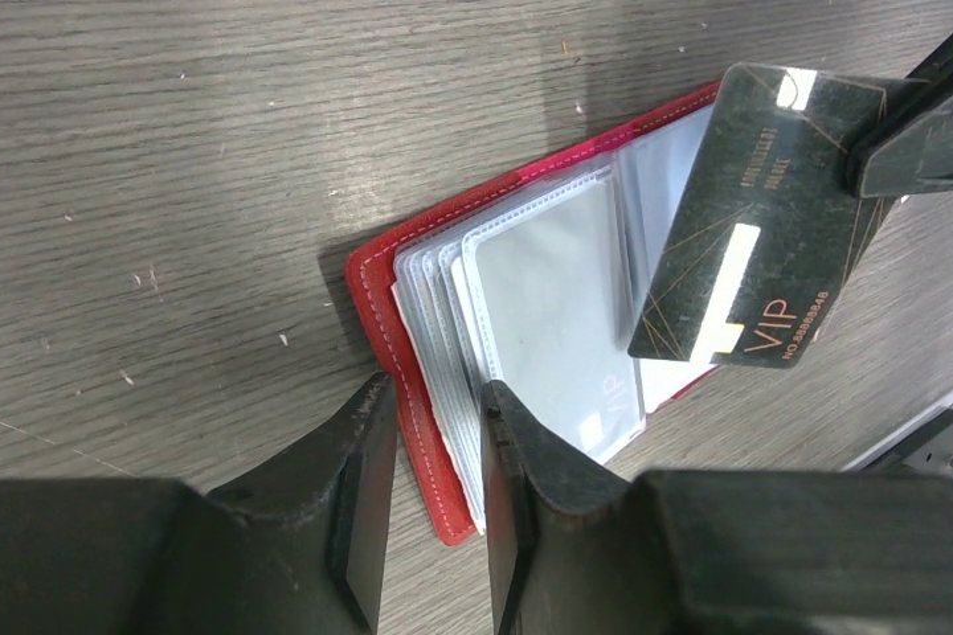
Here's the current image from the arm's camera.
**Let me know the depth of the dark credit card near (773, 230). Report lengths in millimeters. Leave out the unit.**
147

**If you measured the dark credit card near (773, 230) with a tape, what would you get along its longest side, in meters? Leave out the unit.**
0.079

